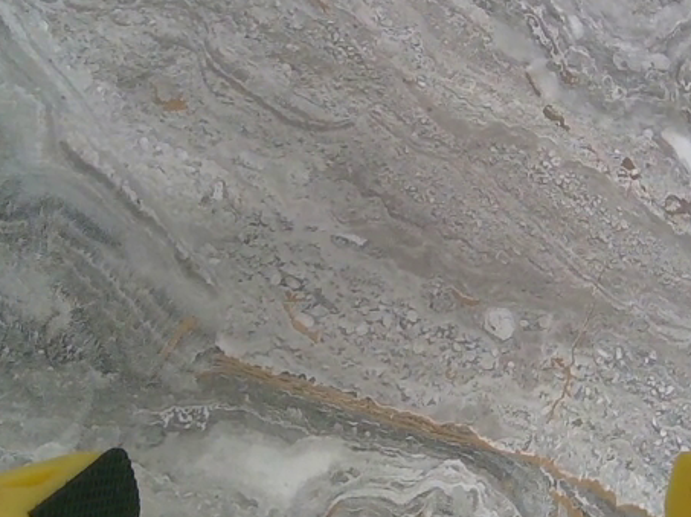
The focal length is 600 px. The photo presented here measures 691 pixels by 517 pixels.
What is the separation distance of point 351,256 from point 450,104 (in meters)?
0.07

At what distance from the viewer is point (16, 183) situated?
0.539 ft

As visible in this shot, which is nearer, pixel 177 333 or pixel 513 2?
pixel 177 333

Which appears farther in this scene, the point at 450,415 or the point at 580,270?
the point at 580,270

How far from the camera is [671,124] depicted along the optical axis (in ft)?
0.75

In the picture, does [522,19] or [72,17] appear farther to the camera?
[522,19]

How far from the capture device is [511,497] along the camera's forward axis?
0.562 ft

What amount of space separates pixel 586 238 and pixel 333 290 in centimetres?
9.3

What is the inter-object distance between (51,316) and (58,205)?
0.099 feet

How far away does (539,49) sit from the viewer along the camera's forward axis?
0.729ft

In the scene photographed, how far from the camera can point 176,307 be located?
0.541ft

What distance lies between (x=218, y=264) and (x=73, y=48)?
77 mm

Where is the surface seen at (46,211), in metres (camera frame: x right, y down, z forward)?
(-0.079, -0.013, 0.164)

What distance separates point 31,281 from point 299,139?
0.08 metres

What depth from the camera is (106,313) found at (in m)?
0.16

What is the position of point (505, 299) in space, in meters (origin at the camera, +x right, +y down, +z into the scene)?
(0.051, 0.013, 0.189)

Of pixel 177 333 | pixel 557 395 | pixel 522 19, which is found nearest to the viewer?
pixel 177 333

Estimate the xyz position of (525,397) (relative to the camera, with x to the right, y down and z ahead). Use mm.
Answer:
(56, 43, 181)

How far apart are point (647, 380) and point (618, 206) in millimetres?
62

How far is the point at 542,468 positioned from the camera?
176mm

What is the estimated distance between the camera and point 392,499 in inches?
6.44

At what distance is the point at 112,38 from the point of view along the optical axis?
0.598ft

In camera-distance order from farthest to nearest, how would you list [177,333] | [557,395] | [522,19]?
[522,19]
[557,395]
[177,333]
